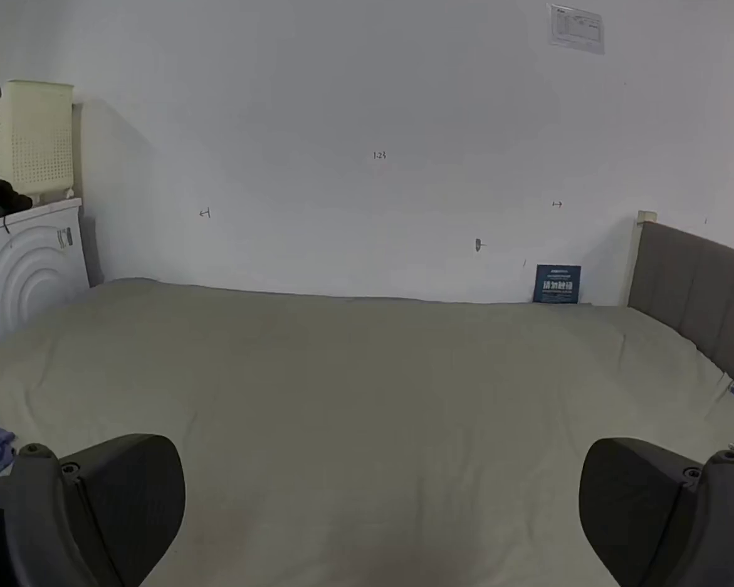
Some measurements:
Distance of the surface at (468, 296) from the lens? (Unit: meters) -> 1.202 m
Report the depth value at the surface at (338, 546). (Unit: meters) -> 0.366 m
Estimate the camera's range to the surface at (313, 170). (Unit: meters) -> 1.121 m
Please tell me the depth of the surface at (286, 113) as seen from the camera. (Unit: meters) -> 1.064 m
